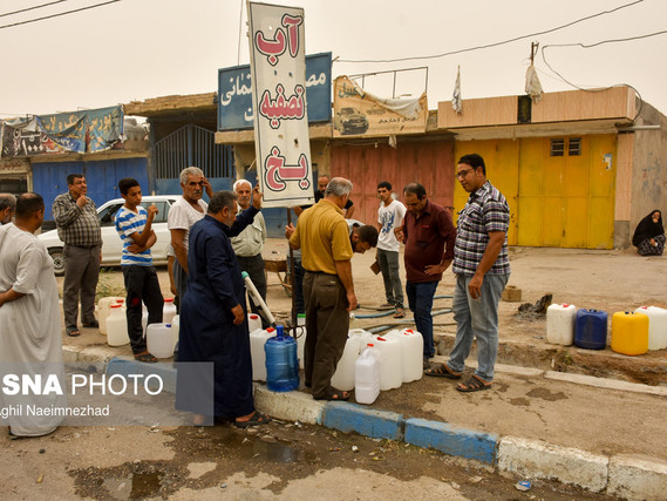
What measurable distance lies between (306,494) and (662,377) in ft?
12.5

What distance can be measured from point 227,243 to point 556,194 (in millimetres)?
12032

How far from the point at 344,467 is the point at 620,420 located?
2.04 metres

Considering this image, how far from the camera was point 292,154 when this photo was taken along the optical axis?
4851 mm

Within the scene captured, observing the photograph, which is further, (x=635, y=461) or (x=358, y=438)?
(x=358, y=438)

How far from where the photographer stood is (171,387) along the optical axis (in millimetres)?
5248

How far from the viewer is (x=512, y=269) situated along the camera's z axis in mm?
11435

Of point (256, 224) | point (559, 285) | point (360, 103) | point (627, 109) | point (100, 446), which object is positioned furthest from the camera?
point (360, 103)

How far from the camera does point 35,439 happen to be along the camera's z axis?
4.08 meters

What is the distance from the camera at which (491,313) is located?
4512 millimetres

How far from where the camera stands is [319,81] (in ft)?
53.4

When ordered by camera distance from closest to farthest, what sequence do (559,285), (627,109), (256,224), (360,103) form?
(256,224)
(559,285)
(627,109)
(360,103)

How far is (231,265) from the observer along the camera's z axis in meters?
4.23

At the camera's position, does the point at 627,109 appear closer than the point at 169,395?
No

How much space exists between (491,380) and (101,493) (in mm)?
3083

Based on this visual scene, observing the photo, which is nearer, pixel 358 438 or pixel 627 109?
pixel 358 438

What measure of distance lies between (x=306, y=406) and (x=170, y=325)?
6.50 feet

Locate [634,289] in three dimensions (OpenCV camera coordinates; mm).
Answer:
(4664, 599, 8579)

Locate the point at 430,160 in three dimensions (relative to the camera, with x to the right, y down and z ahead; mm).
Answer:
(2786, -2588, 15807)

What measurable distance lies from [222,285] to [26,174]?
24072 millimetres

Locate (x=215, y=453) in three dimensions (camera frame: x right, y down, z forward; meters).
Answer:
(-0.83, 1.43, 3.87)

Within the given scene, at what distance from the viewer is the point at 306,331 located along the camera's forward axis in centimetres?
461

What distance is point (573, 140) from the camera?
13.9 metres
